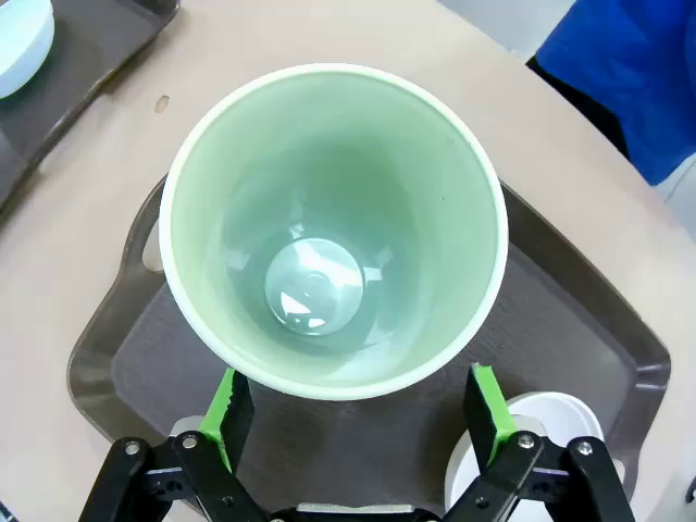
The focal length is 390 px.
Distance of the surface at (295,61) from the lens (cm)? about 27.8 cm
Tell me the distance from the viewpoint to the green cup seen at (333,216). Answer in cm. about 18.0 cm
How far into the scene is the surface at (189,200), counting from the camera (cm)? about 9.9 cm
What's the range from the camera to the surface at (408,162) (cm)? about 12.7 cm
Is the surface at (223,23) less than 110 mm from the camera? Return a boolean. false
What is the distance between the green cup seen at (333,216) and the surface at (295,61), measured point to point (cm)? about 17.3 cm
